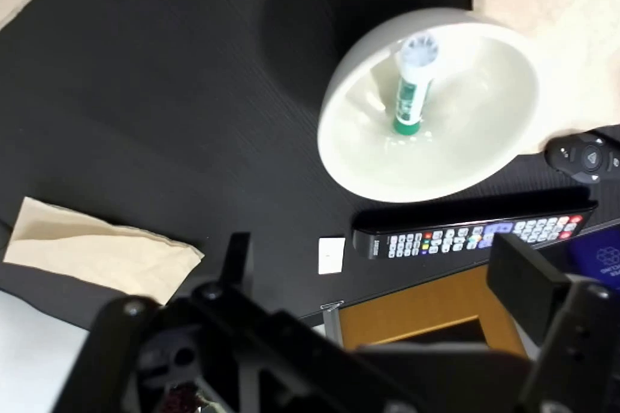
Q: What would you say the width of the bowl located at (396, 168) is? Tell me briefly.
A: 12.3 centimeters
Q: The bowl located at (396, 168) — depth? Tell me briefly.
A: Around 29.8 centimeters.
